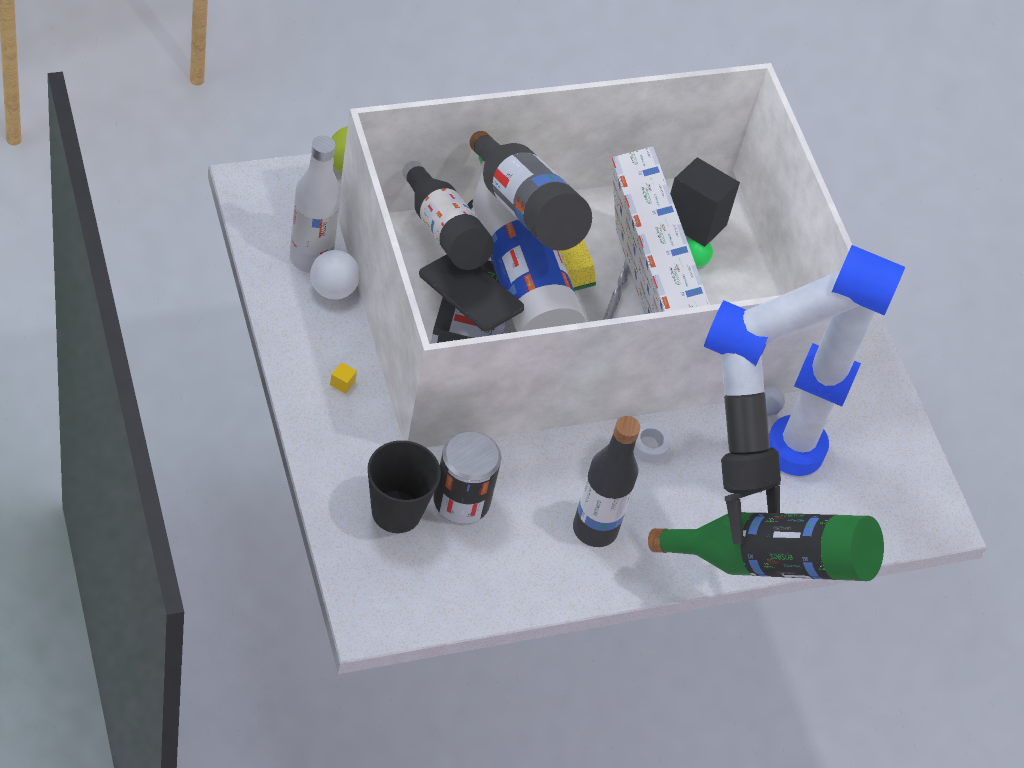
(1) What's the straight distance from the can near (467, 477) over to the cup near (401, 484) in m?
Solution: 0.12 meters.
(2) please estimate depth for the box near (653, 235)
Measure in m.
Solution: 2.98 meters.
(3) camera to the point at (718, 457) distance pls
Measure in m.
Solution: 3.02 meters.
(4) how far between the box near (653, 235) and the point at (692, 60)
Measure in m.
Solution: 1.74 meters.
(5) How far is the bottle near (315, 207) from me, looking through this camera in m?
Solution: 2.99 meters.
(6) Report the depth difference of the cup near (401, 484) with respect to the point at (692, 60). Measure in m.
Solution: -1.73 meters.
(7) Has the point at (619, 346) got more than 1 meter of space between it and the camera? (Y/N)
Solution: Y.
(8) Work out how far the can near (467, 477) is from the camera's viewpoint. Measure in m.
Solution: 2.82 meters.
